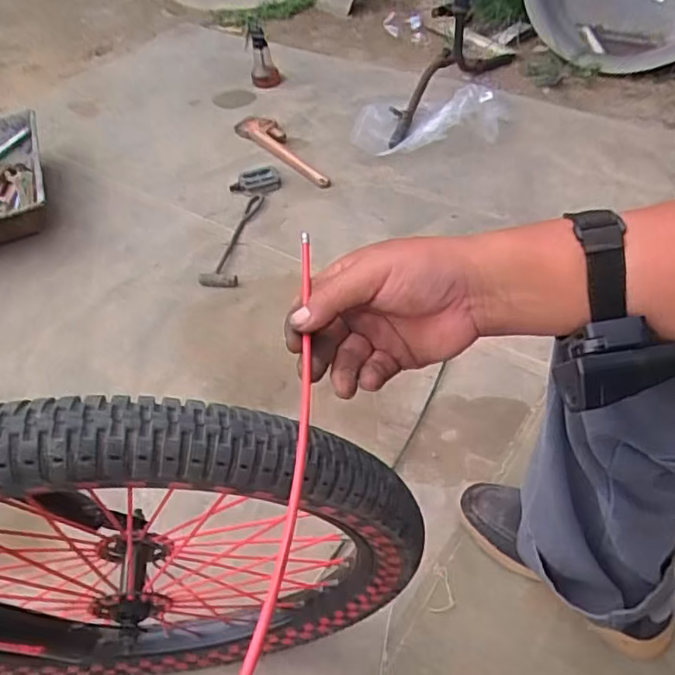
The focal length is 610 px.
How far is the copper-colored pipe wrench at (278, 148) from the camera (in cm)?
155.0
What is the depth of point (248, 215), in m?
1.286
